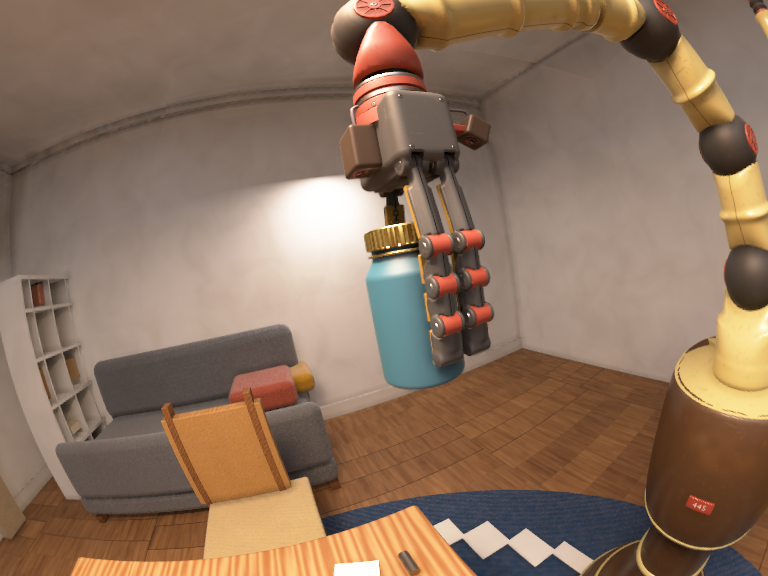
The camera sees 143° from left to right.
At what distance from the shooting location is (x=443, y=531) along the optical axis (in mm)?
1130

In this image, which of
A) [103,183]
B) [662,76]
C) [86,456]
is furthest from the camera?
[103,183]

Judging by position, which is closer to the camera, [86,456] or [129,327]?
[86,456]

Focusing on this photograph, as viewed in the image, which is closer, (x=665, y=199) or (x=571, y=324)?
(x=665, y=199)

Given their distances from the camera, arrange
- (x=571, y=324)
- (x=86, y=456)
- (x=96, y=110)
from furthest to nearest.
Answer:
(x=571, y=324) → (x=96, y=110) → (x=86, y=456)

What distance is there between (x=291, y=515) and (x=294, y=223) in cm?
210.4

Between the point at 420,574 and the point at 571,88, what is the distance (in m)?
3.213

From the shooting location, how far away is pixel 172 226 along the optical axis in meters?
2.053

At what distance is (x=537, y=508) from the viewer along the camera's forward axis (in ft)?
3.664

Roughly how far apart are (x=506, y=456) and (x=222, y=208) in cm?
273.4

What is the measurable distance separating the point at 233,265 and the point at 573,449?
275.7 centimetres

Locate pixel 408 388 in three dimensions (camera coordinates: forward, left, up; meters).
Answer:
(0.219, -0.018, -0.074)

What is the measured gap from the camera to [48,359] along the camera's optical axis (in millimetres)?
1354

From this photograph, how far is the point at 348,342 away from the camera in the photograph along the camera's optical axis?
2.633 metres

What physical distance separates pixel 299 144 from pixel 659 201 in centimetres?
296.7

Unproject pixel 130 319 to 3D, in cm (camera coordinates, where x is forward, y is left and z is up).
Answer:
(192.9, 208.7, -25.9)

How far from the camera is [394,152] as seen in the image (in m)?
0.192

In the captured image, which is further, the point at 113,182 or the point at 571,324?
the point at 571,324

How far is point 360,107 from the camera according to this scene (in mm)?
214

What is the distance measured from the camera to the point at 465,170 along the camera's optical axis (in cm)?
303.8

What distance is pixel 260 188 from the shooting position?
231.4 cm

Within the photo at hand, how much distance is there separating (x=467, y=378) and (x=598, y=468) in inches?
68.20

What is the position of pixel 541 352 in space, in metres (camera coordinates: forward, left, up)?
(3.089, -1.760, -0.721)
